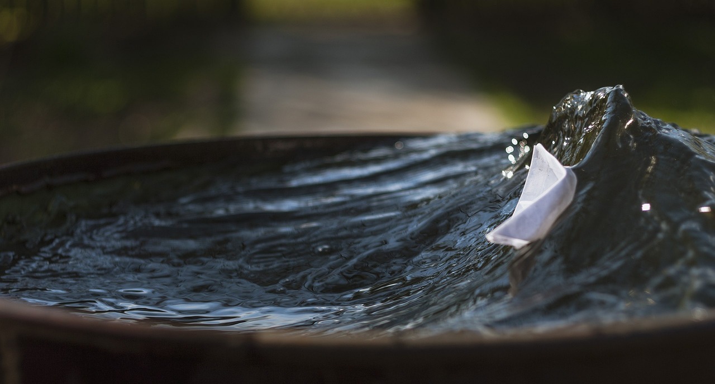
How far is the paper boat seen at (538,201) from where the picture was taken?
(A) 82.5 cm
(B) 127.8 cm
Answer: A
